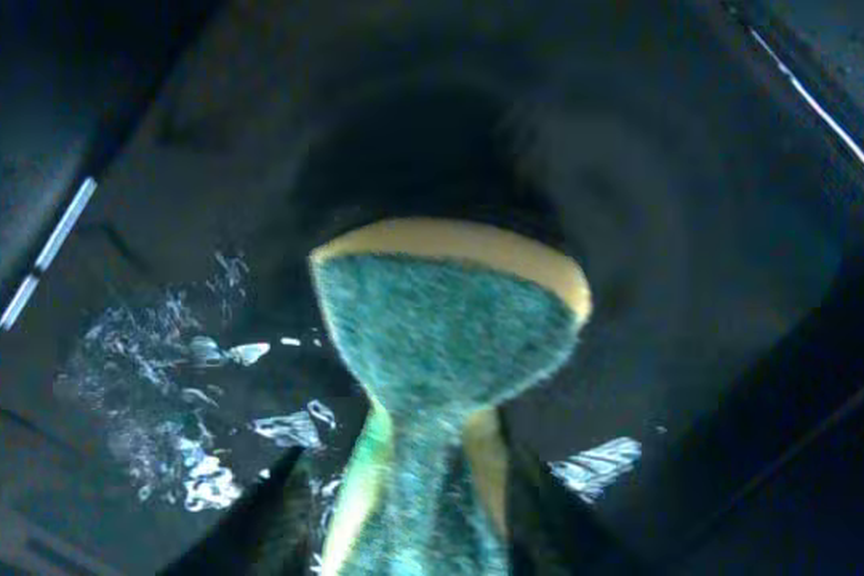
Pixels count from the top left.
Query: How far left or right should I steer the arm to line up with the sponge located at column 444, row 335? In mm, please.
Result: Right 6 mm
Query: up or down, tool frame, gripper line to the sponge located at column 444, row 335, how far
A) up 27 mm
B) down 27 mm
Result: A) up 27 mm
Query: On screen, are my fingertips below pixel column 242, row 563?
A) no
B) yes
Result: A) no
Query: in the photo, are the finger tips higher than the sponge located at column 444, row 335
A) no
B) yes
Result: A) no
